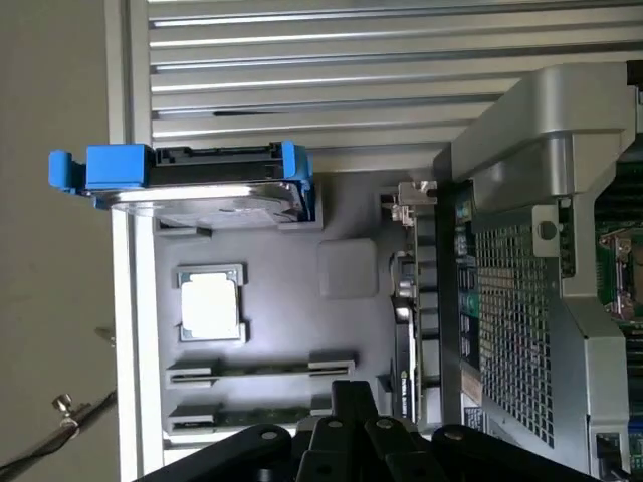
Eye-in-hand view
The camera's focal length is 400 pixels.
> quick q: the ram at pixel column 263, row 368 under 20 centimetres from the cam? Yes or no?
no
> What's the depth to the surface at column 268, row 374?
Roughly 31.5 centimetres.
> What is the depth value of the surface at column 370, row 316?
32.7 centimetres, roughly.
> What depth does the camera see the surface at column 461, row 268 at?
The camera is 30.8 centimetres from the surface at column 461, row 268.
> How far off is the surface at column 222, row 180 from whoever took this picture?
18.2 centimetres.
